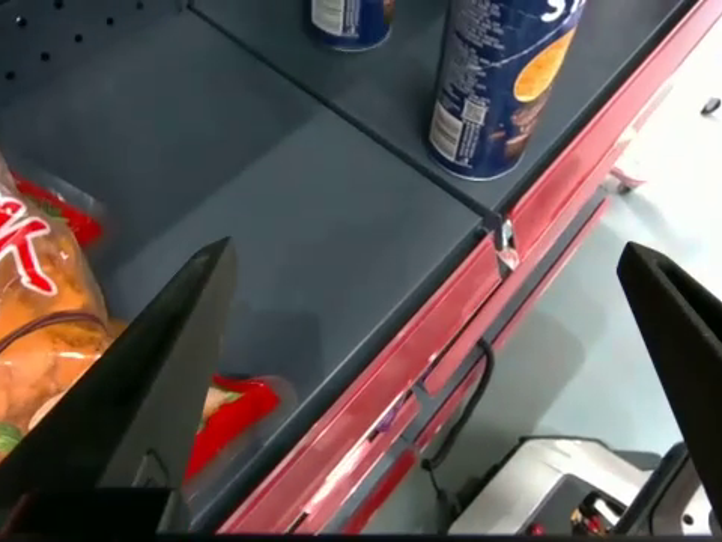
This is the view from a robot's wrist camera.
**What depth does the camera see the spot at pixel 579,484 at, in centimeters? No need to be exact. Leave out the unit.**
91

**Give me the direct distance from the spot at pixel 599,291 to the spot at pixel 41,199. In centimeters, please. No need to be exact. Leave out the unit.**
133

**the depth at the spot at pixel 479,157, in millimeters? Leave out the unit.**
302

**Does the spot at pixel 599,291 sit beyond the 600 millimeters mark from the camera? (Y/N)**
Y

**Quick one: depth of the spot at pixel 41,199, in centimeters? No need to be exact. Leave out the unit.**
27

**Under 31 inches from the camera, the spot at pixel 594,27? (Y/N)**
Y

